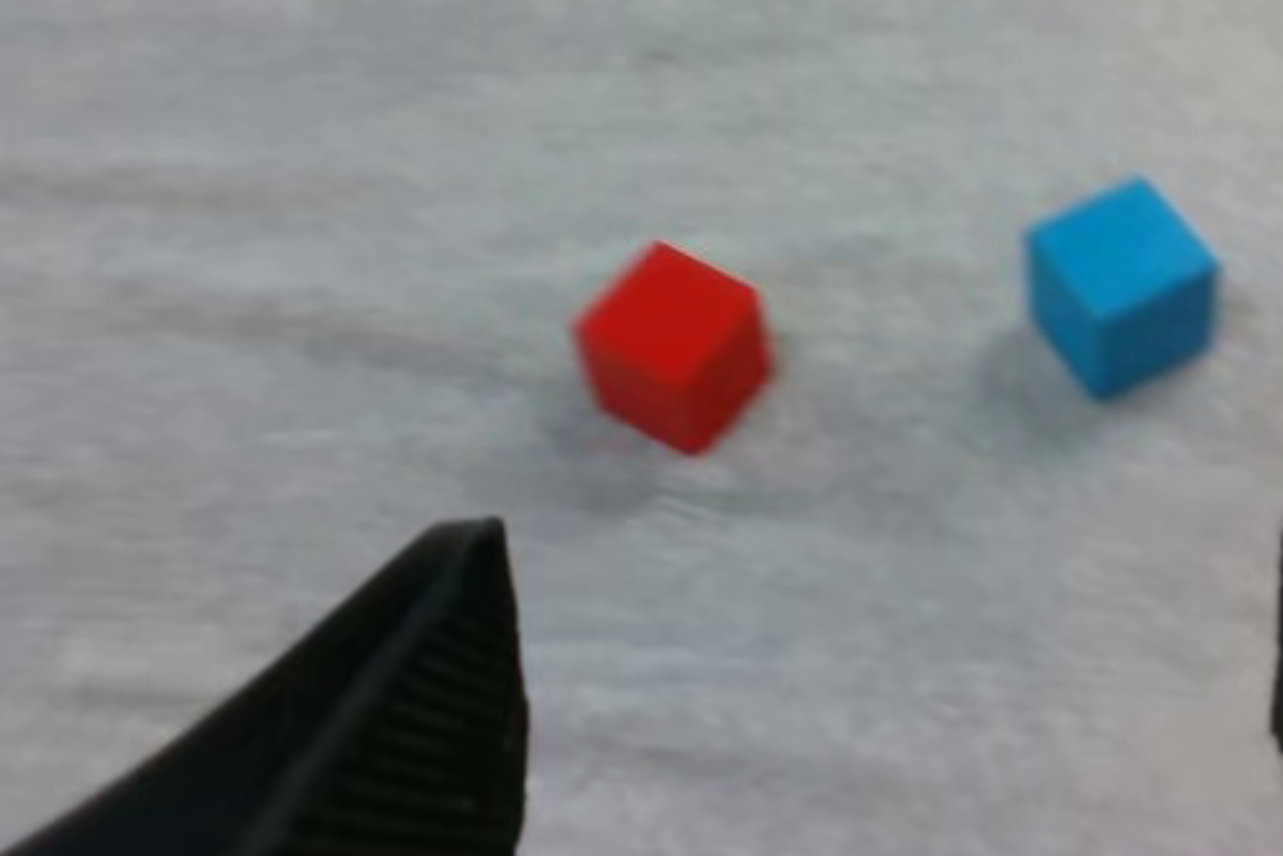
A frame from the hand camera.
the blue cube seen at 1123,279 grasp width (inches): 2.1
